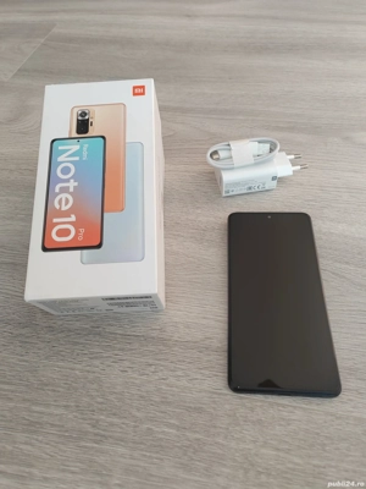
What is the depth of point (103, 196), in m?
0.282
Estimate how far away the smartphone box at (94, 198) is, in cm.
31.0
